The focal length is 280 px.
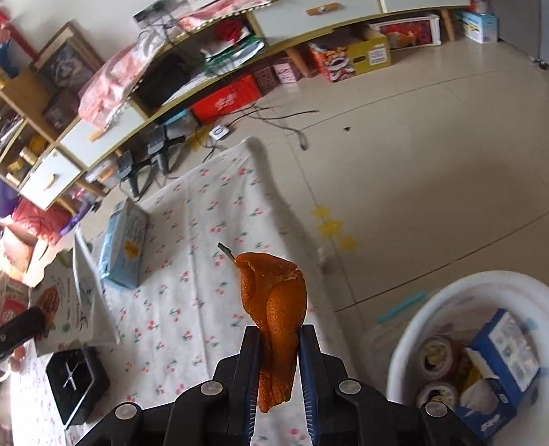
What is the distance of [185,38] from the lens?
0.80 meters

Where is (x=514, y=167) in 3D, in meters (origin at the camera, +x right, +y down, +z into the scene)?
(0.607, -0.172, 0.523)

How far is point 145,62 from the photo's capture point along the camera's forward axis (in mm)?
812

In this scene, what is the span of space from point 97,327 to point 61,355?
0.29 meters

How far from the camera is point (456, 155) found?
1.998 feet

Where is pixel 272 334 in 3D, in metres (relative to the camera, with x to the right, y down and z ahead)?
(-0.001, 0.042, 0.102)

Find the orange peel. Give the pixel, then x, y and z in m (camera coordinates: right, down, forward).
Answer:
[273, 306], at (0.000, 0.033, 0.108)

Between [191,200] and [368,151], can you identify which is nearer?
[191,200]

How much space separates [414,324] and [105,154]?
49.47 inches

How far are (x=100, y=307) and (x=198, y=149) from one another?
1.00 metres

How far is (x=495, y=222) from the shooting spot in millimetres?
481

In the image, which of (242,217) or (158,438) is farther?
(242,217)

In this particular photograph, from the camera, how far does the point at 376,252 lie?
558 millimetres

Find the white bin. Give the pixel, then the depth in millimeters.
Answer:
[407, 343], 189 millimeters

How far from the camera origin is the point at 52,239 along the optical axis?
4.121 feet

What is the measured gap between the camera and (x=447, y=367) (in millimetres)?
220

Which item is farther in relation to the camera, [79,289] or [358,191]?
[358,191]

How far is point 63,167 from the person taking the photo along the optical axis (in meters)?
0.99

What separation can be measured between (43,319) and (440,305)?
0.30 meters
